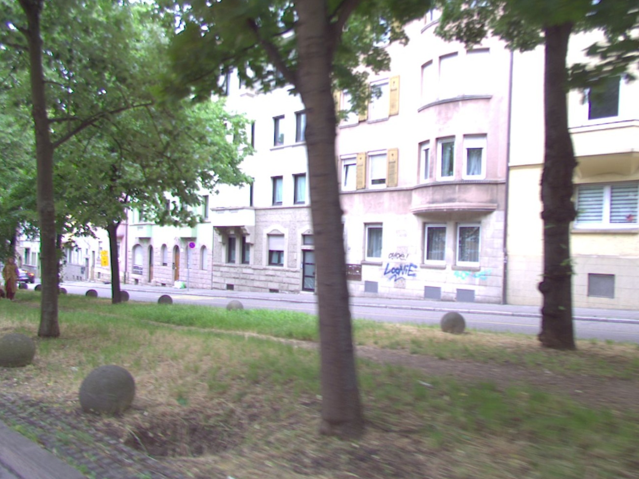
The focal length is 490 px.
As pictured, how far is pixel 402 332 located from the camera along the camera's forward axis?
8.73m

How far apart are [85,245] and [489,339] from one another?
48.8 m

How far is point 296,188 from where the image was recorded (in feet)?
87.1

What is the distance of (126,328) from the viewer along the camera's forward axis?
10293mm

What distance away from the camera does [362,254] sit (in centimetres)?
2281

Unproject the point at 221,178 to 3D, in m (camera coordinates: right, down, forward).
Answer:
(-3.09, -1.85, 15.71)

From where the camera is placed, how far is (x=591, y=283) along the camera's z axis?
16.1 metres

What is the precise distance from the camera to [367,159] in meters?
22.9

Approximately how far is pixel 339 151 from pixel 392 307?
15491 millimetres

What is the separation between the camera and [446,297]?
19.6 m

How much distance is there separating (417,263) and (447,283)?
5.29 ft

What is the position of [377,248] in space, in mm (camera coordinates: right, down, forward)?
(2745, 431, 23061)

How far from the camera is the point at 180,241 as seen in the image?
113ft

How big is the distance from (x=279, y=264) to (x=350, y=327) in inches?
685

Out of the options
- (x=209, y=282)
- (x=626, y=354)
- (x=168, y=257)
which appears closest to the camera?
(x=626, y=354)

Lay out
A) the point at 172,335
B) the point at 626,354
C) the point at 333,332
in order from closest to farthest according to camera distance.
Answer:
the point at 626,354 → the point at 333,332 → the point at 172,335

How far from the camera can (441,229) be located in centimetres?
2066

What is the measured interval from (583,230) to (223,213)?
19374 millimetres

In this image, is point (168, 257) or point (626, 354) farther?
point (168, 257)

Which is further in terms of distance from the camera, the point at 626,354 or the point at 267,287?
the point at 267,287

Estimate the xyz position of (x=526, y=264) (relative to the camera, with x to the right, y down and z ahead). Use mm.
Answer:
(7397, 865, 17376)

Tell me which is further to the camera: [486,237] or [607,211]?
[486,237]

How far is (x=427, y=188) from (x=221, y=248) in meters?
15.0
